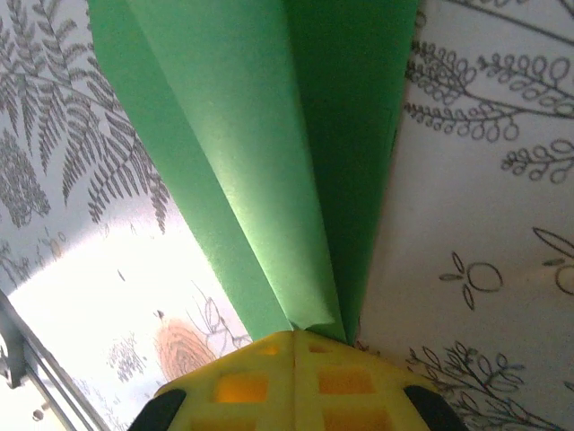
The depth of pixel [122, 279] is 14.1 centimetres.
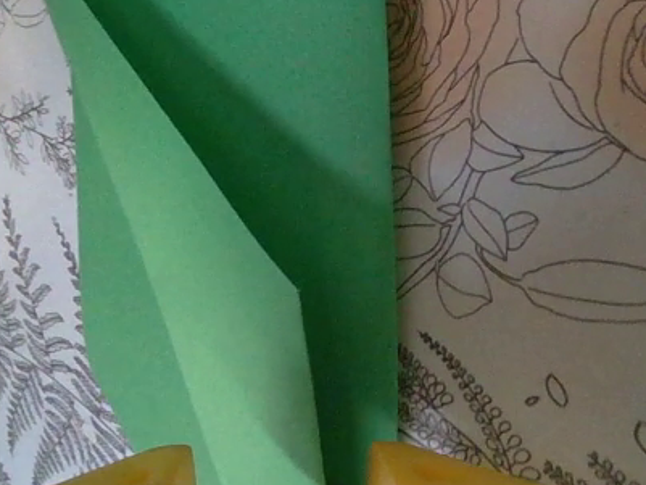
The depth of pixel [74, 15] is 11.9 centimetres.
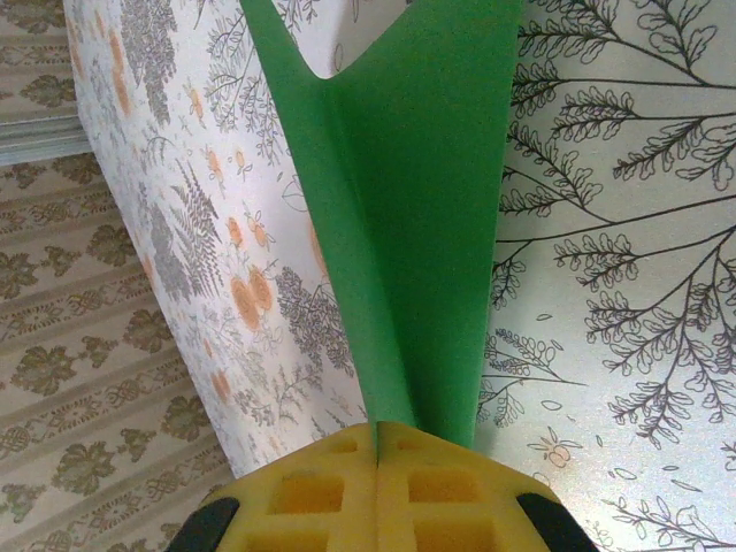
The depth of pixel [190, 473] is 63.8 centimetres.
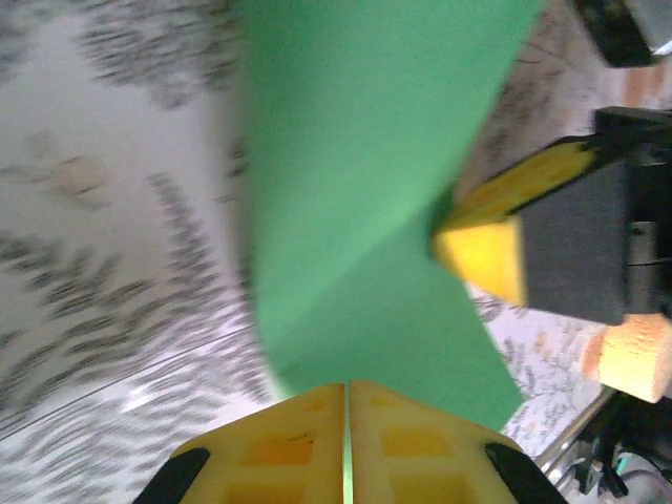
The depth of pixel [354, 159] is 13.2 centimetres.
